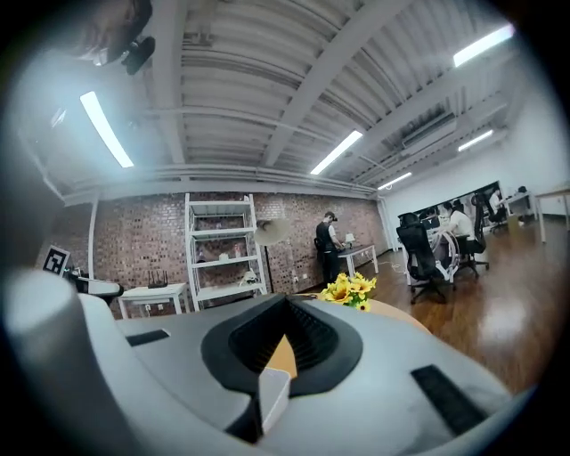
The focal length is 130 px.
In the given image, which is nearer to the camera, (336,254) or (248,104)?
(248,104)

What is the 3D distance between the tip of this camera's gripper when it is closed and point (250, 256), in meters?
1.88

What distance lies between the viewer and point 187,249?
58.33 inches

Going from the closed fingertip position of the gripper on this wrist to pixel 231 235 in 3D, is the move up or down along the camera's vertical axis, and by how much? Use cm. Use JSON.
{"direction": "down", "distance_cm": 16.3}

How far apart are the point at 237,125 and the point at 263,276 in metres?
2.39

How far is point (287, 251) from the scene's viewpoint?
110.71 inches

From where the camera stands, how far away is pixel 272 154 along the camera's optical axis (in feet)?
7.46

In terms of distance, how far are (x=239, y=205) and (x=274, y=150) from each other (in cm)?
114.2

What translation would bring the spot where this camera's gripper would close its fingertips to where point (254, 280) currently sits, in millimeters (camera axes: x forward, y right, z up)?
(1735, -445, -790)

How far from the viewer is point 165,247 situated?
183.0cm

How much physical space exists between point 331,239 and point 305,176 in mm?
1491

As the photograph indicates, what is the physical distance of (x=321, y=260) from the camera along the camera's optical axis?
104.95 inches

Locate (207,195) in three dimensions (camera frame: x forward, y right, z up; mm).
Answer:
(2413, -1547, 549)

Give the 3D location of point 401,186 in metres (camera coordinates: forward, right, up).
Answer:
(3.776, 4.081, 1.290)

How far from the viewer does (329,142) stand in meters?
2.50

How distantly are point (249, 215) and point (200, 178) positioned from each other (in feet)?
4.24

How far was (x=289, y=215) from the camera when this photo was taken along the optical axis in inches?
121.45

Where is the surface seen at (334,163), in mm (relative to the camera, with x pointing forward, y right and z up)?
(3072, 1221, 1488)

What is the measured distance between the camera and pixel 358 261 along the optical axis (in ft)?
11.95

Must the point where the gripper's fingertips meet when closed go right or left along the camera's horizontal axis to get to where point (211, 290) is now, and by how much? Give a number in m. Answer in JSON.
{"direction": "left", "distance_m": 1.083}

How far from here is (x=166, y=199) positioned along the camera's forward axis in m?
2.02

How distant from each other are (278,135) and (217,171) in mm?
1241

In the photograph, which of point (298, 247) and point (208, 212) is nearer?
point (208, 212)

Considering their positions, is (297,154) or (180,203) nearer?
(180,203)

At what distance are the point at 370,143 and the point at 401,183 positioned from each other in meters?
2.83
